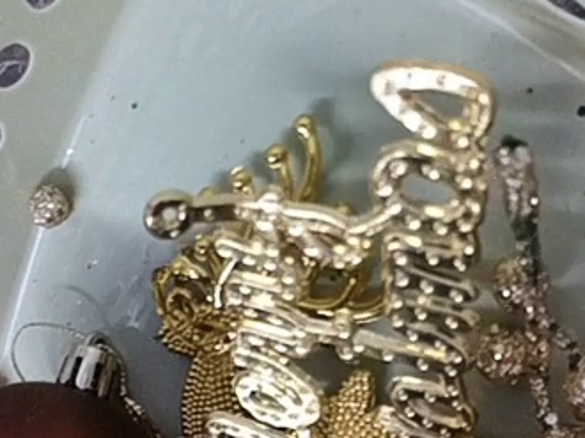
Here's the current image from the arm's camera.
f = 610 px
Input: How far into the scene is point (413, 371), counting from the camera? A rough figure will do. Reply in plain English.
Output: 9 centimeters or so.
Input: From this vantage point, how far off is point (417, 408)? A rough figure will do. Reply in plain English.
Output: Its depth is about 9 centimeters.
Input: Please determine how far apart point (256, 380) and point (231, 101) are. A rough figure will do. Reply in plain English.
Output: Just about 5 centimeters.
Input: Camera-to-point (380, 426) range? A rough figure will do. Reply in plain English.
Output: I'd say 9 centimeters.
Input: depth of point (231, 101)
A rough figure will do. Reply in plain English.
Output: Roughly 10 centimeters from the viewpoint.
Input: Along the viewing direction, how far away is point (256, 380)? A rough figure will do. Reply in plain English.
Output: Around 9 centimeters.
